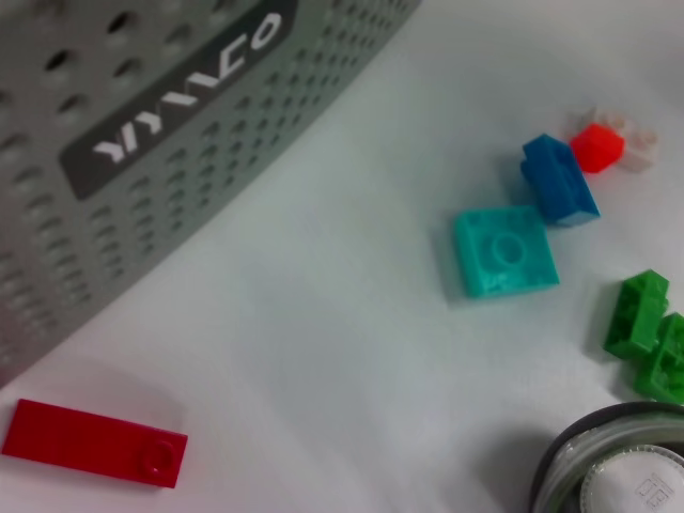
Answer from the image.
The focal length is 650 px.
Farther one, the surface at (465, 300) or the surface at (234, 176)?
Answer:
The surface at (465, 300).
How far does the camera sit from the surface at (142, 360), in metres?
Answer:
0.207 meters.
What is the distance between the camera and the surface at (490, 236), in metres?
Answer:
0.242 meters.
Which is the far one, the surface at (514, 239) or the surface at (67, 439)?
Answer:
The surface at (514, 239).
what depth is the surface at (401, 247) at
(in metres)
Answer:
0.243 meters.
Measure the surface at (514, 239) to the surface at (465, 300), straight line. (in metres)
Answer:
0.029 meters.
